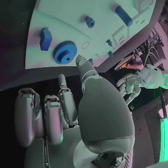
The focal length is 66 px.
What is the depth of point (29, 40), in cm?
7.9
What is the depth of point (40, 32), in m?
0.08
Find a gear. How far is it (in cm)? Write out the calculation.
Pixel: (65, 52)
Edges: (55, 62), (74, 43)
Apparent span = √((74 − 55)² + (62 − 43)²) = 27 px
True span ≈ 5.6 cm
Depth = focal length × true span / apparent span = 66 × 5.6 / 27 = 13.7 cm
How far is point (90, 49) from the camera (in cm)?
20.6
